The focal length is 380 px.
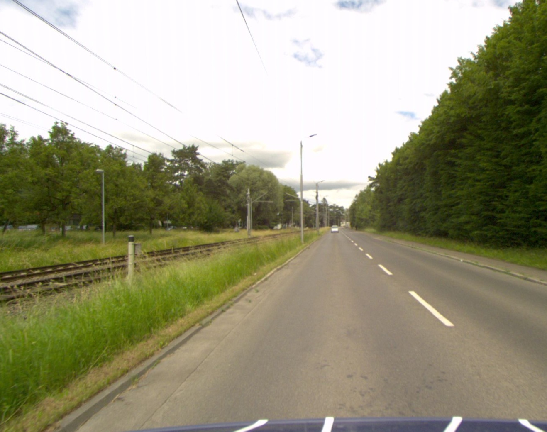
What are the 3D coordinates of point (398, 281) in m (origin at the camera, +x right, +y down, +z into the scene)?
(3.63, 1.88, 10.34)

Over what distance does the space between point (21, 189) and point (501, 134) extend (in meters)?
28.9

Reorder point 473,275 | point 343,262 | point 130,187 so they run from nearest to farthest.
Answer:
point 473,275 → point 343,262 → point 130,187

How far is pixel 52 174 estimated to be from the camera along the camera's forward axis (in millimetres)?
30935

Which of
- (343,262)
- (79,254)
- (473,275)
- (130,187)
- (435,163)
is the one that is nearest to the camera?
(473,275)

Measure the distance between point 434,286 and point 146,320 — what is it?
23.4 ft

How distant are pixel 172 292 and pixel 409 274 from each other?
7.86 meters

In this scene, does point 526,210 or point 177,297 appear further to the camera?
point 526,210

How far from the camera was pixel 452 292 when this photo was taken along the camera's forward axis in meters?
8.51

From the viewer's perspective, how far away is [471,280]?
404 inches

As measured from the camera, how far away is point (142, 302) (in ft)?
21.0

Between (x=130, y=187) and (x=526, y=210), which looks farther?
(x=130, y=187)

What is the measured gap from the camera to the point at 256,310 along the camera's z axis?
7816mm

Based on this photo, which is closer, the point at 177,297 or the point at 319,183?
the point at 177,297

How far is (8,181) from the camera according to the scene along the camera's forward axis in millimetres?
26002

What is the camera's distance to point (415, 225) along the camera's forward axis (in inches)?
1608

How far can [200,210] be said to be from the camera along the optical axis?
201ft

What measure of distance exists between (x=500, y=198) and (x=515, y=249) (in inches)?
115

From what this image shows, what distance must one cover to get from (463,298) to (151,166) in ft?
144

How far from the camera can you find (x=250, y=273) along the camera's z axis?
12.3 m

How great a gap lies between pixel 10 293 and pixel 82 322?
803 centimetres

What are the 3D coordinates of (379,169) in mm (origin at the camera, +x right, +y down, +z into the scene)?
(16634, -7140, 56586)

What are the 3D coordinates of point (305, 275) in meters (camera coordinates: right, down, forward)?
(1.17, 2.05, 12.85)
